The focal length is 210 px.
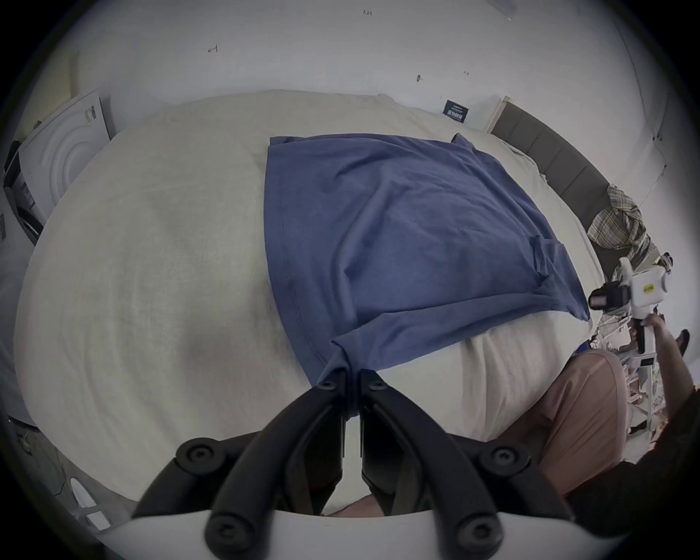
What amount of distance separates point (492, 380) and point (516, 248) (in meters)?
0.224

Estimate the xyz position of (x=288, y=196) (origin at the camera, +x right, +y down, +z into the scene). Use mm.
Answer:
(-76, -103, 233)

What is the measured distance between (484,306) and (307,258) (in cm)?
20.3

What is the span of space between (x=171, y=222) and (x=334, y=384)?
25.5 cm

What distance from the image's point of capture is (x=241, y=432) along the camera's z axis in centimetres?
11.5

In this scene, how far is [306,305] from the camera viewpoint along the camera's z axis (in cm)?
17.5

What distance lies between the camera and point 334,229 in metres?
0.220

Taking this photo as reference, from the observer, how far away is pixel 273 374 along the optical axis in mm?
142

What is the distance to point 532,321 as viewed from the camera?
0.228m

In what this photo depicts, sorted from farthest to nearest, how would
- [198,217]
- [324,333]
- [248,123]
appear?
[248,123], [198,217], [324,333]

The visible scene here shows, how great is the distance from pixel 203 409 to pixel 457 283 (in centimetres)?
27.9

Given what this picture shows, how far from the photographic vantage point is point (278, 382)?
0.140 metres

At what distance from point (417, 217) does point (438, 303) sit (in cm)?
11.6

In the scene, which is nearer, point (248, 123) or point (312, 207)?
point (312, 207)

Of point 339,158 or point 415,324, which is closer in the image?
point 415,324

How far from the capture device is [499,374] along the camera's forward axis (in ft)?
0.577

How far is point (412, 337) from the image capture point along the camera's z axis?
181 mm

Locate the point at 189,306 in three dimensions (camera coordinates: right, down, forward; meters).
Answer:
(-0.143, 0.023, 0.147)

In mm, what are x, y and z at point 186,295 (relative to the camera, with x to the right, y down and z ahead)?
(-149, 13, 151)

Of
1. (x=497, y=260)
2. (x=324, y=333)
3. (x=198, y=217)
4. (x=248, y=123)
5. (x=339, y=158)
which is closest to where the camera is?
(x=324, y=333)

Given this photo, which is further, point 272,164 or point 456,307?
point 272,164

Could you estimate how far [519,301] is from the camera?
0.721 feet

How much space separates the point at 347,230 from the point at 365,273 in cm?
5.2
